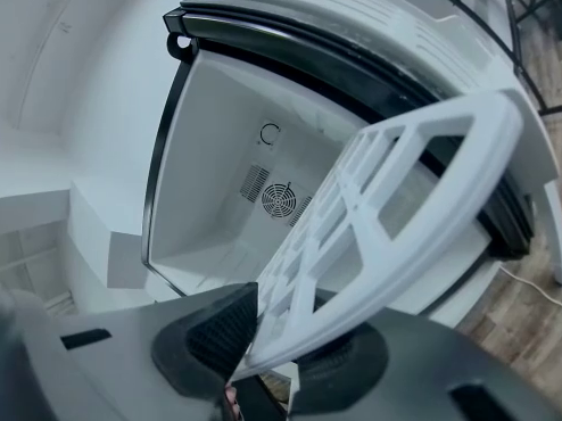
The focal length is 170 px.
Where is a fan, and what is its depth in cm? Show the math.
Location: (278, 198)
Endpoints: (262, 202), (295, 200)
Size in the image = √((295 − 262)² + (202 − 200)²) = 33 px
True size ≈ 7.8 cm
Depth = focal length × true size / size in the image = 170 × 7.8 / 33 = 40.2 cm
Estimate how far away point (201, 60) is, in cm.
15.2
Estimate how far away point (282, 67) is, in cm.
13.0
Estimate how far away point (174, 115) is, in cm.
17.8
